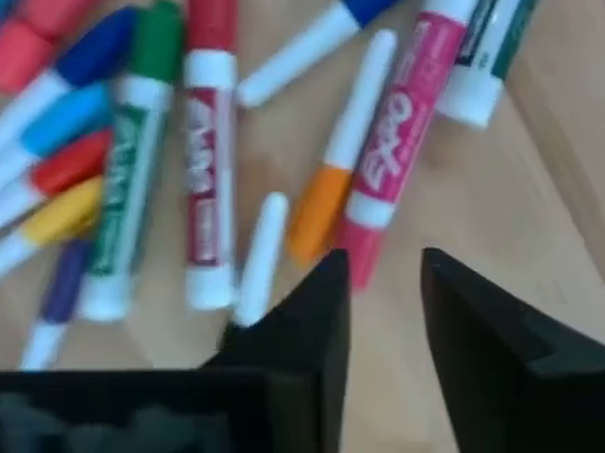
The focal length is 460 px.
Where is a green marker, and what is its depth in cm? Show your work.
Position in the image: (145, 93)
Edges: (99, 320), (165, 0)
Apparent span = √((165 − 99)² + (320 − 0)²) = 327 px
Real span ≈ 12.1 cm
Distance = focal length × real span / apparent span = 460 × 12.1 / 327 = 17.0 cm
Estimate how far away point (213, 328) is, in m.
0.189
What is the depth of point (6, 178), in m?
0.179
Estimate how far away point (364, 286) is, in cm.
17.0
